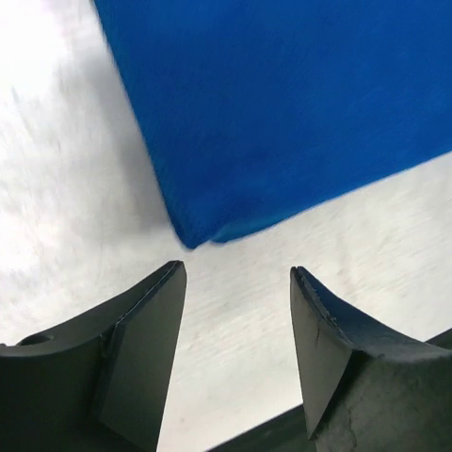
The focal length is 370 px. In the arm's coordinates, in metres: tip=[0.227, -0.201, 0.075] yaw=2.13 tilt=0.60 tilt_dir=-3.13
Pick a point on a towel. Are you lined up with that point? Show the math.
Towel: at (326, 104)
Going straight down, the gripper lands at: (208, 228)
Offset right in the picture ≈ 0.065 m
Offset up in the picture ≈ 0.061 m
Picture right, in the arm's axes = (cos(yaw), sin(yaw)) = (cos(2.13), sin(2.13)) = (-0.531, 0.848)
Picture up, in the arm's axes = (-sin(yaw), cos(yaw)) = (-0.848, -0.531)
Move = offset right × picture right + offset up × picture up = 0.065 × (-0.531, 0.848) + 0.061 × (-0.848, -0.531) = (-0.086, 0.023) m
Goal = tip + move = (0.227, -0.201) + (-0.086, 0.023) = (0.141, -0.178) m
Length of the move = √((-0.086)² + 0.023²) = 0.089 m
Lined up (within 0.02 m)? 0.089 ≥ 0.02, so no
